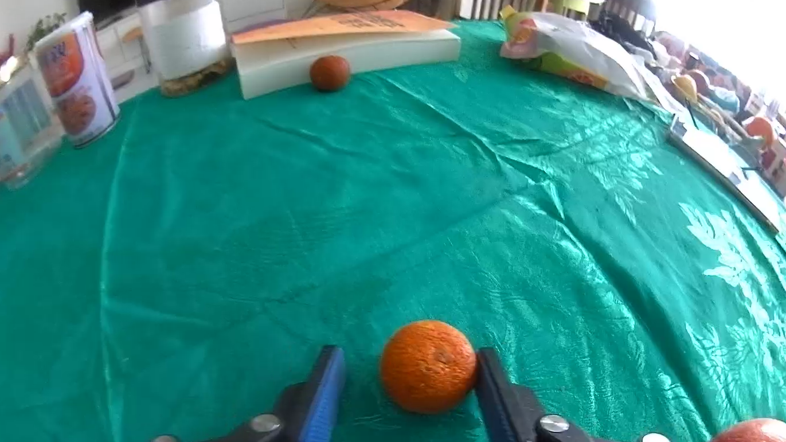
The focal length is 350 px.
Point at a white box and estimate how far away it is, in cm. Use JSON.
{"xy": [347, 51], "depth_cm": 25.0}
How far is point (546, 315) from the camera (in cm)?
14.3
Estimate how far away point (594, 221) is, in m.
0.180
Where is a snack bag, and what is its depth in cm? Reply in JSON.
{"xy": [571, 51], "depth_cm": 27.0}
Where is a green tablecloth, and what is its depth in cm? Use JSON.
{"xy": [353, 207], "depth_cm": 17.3}
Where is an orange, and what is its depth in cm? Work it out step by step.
Pixel: (428, 372)
Edges: (379, 367), (476, 367)
Apparent size = 476 - 379 = 97 px
Real size ~ 3.1 cm
Distance from the camera = focal length * real size / apparent size = 350 * 3.1 / 97 = 11.2 cm
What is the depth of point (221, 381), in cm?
11.7
